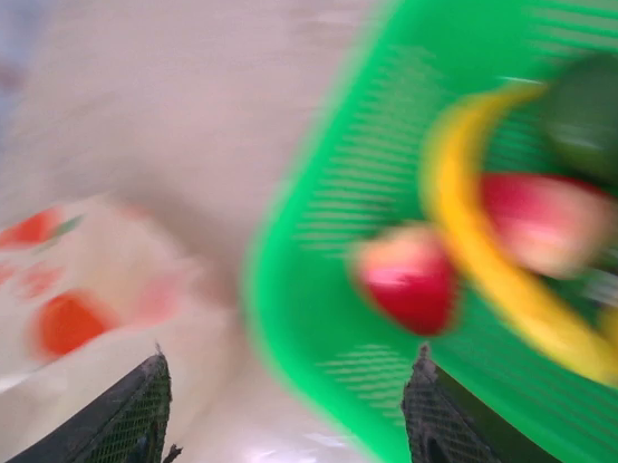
straight-line distance the green fruit at (595, 102) to the red fruit at (404, 268): 0.127 meters
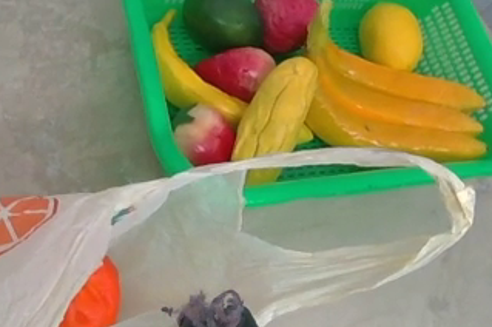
straight-line distance the dark green fruit at (222, 20) to the yellow fruit at (390, 36): 0.191 meters
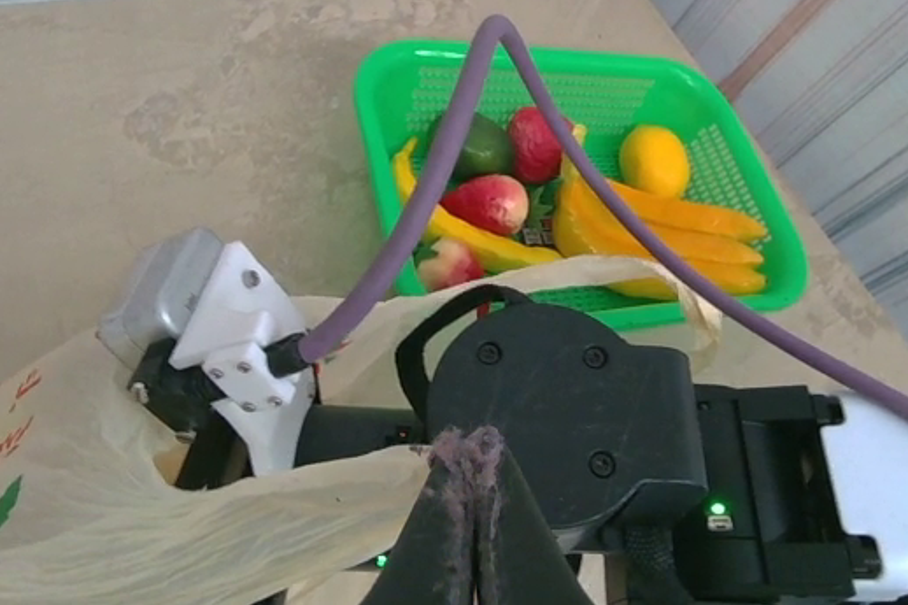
straight-line distance the dark green fruit at (488, 149) to the yellow fruit at (654, 163): 0.175 meters
